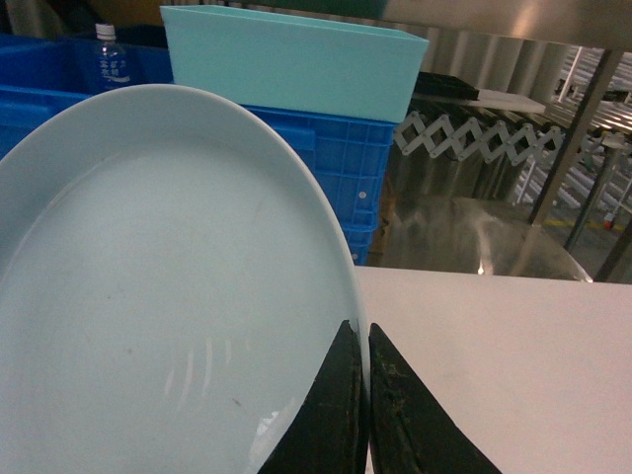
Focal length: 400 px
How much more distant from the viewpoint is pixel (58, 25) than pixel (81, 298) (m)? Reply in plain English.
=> Close to 1.153 m.
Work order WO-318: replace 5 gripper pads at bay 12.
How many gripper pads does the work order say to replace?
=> The work order says to replace 5 gripper pads.
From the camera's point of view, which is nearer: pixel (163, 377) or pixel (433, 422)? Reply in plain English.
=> Pixel (433, 422) is nearer the lens.
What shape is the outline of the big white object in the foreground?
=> Rounded, like an oval
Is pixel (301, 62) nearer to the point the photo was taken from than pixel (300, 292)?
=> No
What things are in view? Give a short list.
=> White rounded object, dark gripper fingers, pale table, blue bins, teal box, plastic bottle, metal equipment
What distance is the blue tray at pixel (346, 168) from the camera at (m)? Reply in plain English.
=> The camera is 0.559 m from the blue tray at pixel (346, 168).
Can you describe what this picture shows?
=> A large, smooth white object is close to the camera beside dark gripper fingers over a pale tabletop, with blue bins, a light teal box, a plastic bottle and metal equipment in the background.
